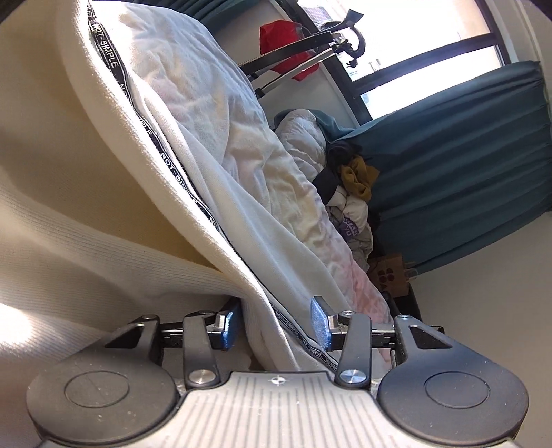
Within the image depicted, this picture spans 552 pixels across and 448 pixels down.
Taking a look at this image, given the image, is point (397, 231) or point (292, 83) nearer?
point (292, 83)

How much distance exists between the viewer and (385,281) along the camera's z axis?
5.704 feet

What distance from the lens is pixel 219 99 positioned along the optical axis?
1.003 feet

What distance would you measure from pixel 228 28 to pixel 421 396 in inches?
65.38

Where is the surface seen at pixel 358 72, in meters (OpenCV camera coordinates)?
(0.504, -1.074, 1.330)

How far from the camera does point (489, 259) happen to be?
1.64 metres

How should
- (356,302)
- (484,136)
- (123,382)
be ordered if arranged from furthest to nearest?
1. (484,136)
2. (356,302)
3. (123,382)

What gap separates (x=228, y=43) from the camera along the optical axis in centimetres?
114.4

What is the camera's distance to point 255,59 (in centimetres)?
63.6

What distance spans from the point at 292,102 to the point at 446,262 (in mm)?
1791

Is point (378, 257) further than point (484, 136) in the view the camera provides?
Yes

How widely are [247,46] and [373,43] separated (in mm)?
782

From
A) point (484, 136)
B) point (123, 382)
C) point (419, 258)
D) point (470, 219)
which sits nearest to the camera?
point (123, 382)

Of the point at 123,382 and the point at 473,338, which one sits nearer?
the point at 123,382

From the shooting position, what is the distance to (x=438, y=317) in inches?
65.01

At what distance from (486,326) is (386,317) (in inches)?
54.06

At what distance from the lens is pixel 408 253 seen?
1.93 metres

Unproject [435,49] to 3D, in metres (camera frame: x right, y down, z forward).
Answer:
(1.019, -1.253, 1.092)

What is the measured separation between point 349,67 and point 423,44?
575 millimetres

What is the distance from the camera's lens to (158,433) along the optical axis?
0.04 metres

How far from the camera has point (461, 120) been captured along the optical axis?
1166 mm

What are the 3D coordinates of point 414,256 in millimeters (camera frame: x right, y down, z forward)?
(1128, 125, 1948)

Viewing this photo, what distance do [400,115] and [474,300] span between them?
1458 millimetres
